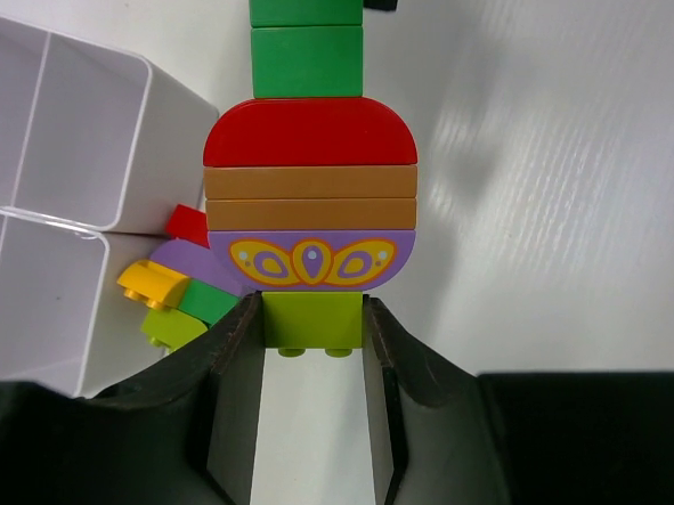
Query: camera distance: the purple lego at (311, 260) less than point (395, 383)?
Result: No
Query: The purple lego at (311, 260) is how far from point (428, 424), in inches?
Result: ~3.6 in
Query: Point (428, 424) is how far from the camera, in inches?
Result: Roughly 1.9 in from the viewpoint.
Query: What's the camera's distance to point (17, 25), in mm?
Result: About 231 mm from the camera.
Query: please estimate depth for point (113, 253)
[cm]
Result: The camera is 24.0 cm from point (113, 253).
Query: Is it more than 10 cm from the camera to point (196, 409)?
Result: No
